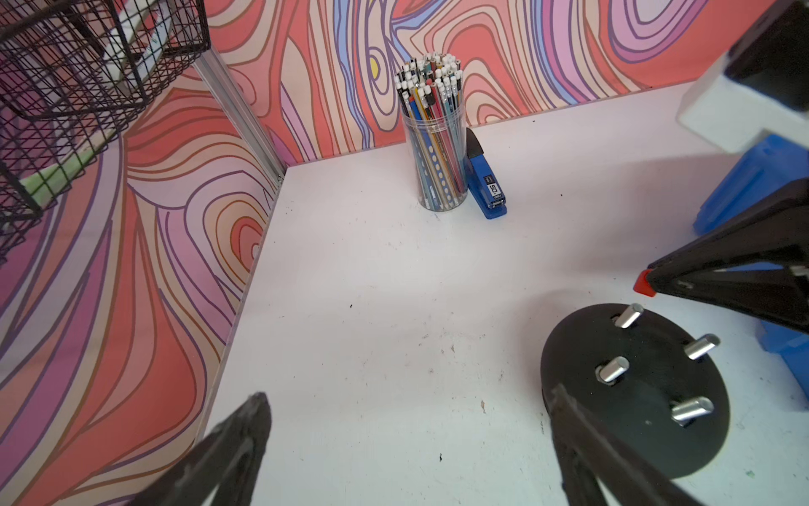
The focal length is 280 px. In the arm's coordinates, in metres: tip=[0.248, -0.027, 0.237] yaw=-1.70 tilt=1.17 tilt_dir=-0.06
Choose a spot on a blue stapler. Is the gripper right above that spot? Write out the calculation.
Blue stapler: at (484, 187)
Where the gripper would land: (446, 467)
Error right in the image ≈ 0.088 m
Error up in the image ≈ 0.313 m
Image right, in the arm's axes = (cos(yaw), sin(yaw)) = (cos(-1.70), sin(-1.70)) = (-0.129, -0.992)
Image up, in the arm's axes = (-sin(yaw), cos(yaw)) = (0.992, -0.129)
Move = error right × image right + error up × image up = 0.088 × (-0.129, -0.992) + 0.313 × (0.992, -0.129) = (0.299, -0.128) m
Goal = tip + move = (0.248, -0.027) + (0.299, -0.128) = (0.547, -0.155) m
Length of the move = √(0.299² + (-0.128)²) = 0.325 m
Lined up (within 0.02 m)? 0.325 ≥ 0.02, so no
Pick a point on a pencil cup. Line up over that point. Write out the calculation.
Pencil cup: at (436, 138)
Where the gripper would land: (446, 467)
Error right in the image ≈ 0.024 m, after correcting for the viewing angle (in raw pixels, the point is left of the landing spot)
Error up in the image ≈ 0.314 m
Image right, in the arm's axes = (cos(yaw), sin(yaw)) = (cos(-1.70), sin(-1.70)) = (-0.129, -0.992)
Image up, in the arm's axes = (-sin(yaw), cos(yaw)) = (0.992, -0.129)
Move = error right × image right + error up × image up = 0.024 × (-0.129, -0.992) + 0.314 × (0.992, -0.129) = (0.308, -0.064) m
Goal = tip + move = (0.248, -0.027) + (0.308, -0.064) = (0.556, -0.091) m
Length of the move = √(0.308² + (-0.064)²) = 0.315 m
Lined up before moving (within 0.02 m)? 0.315 ≥ 0.02, so no
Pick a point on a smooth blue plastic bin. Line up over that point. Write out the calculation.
Smooth blue plastic bin: at (737, 188)
Where the gripper would land: (446, 467)
Error right in the image ≈ 0.329 m
Error up in the image ≈ 0.211 m
Image right, in the arm's axes = (cos(yaw), sin(yaw)) = (cos(-1.70), sin(-1.70)) = (-0.129, -0.992)
Image up, in the arm's axes = (-sin(yaw), cos(yaw)) = (0.992, -0.129)
Move = error right × image right + error up × image up = 0.329 × (-0.129, -0.992) + 0.211 × (0.992, -0.129) = (0.167, -0.354) m
Goal = tip + move = (0.248, -0.027) + (0.167, -0.354) = (0.415, -0.381) m
Length of the move = √(0.167² + (-0.354)²) = 0.391 m
Lined up before moving (within 0.02 m)? 0.391 ≥ 0.02, so no
